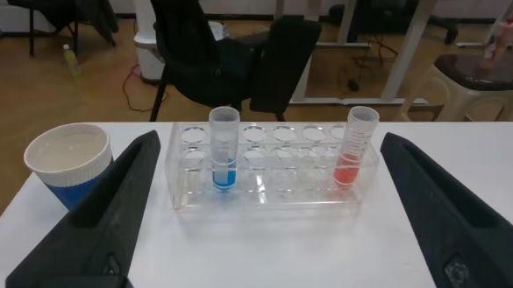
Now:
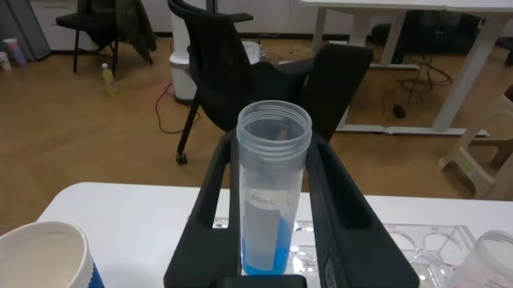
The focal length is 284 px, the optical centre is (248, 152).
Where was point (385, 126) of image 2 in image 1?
[341, 98]
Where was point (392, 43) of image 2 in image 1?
[346, 23]
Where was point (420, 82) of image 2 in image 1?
[372, 59]
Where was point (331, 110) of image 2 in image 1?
[287, 78]
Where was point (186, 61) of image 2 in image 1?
[151, 40]
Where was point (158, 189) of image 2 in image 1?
[146, 127]
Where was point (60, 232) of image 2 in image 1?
[87, 135]
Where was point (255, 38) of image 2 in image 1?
[219, 19]
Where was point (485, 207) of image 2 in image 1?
[385, 127]
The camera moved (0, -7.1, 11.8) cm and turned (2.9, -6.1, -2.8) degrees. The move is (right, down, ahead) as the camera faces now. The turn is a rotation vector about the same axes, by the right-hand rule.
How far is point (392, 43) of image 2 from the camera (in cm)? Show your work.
Match in image 1: (346, 23)
Lens distortion: small
With the camera's turn undone = (346, 23) rotated by (-2.9, 6.1, 2.8) degrees = (385, 40)
Parallax in x = 385 − 392 = -7 px, too small to triangulate
Depth ≈ 225.2 cm
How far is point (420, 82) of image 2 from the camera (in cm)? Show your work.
Match in image 1: (372, 59)
Lens distortion: small
With the camera's turn undone = (372, 59) rotated by (-2.9, 6.1, 2.8) degrees = (412, 77)
Parallax in x = 412 − 420 = -8 px, too small to triangulate
Depth ≈ 218.0 cm
